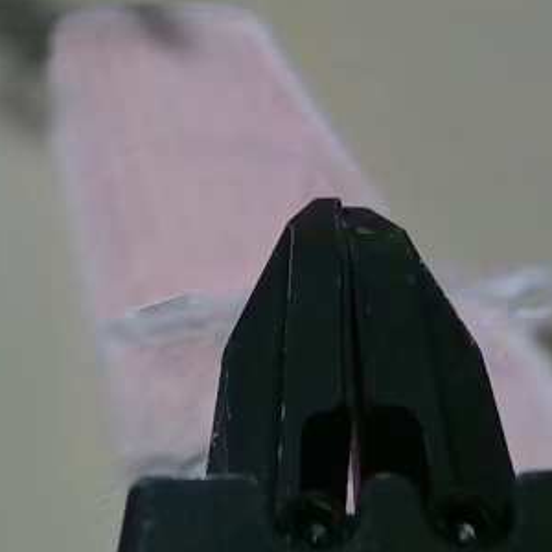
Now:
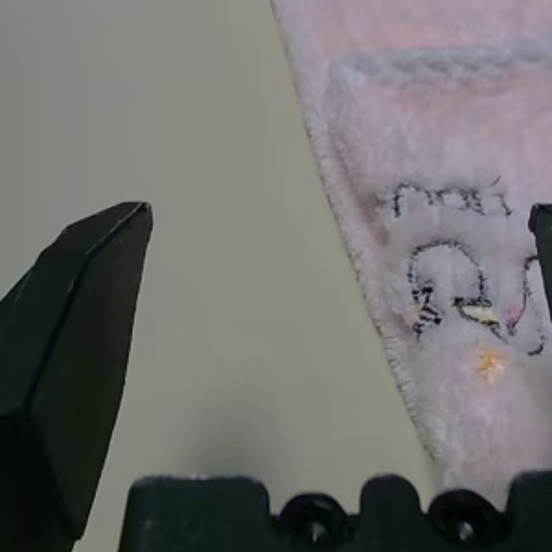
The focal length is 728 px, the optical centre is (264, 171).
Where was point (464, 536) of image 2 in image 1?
on the gripper
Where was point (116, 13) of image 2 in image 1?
out of view
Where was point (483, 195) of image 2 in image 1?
hidden
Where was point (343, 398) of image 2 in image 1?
out of view
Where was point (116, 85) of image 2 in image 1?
out of view
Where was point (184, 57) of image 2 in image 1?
out of view
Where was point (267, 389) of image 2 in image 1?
out of view
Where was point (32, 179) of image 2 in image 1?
out of view
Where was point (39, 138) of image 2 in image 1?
out of view
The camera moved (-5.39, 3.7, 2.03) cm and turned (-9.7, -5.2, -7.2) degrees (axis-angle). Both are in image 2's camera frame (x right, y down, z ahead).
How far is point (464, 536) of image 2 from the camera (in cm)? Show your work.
Match in image 1: it moves with the camera, so can't triangulate
Depth ≈ 6.1 cm
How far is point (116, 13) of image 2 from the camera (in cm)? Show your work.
Match in image 1: out of view, so can't triangulate
Depth ≈ 26.0 cm
